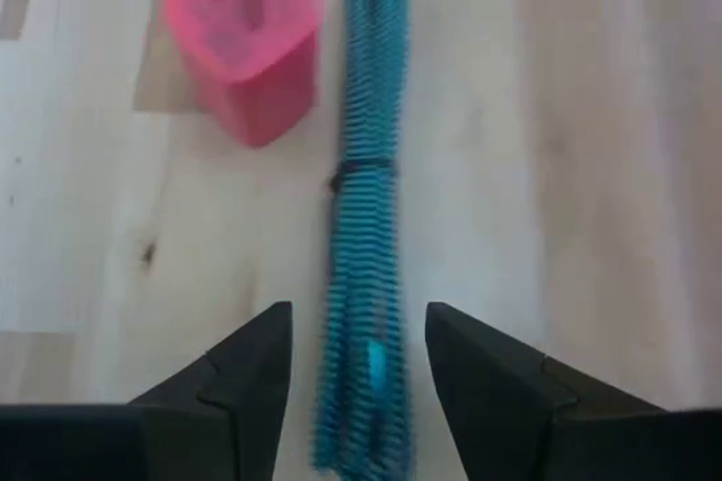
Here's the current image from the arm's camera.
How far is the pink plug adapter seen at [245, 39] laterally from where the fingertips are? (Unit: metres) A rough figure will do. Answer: left by 0.03 metres
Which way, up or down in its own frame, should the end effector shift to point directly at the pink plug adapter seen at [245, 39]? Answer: up
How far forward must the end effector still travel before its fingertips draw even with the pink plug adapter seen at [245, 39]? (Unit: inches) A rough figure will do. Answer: 1 inch
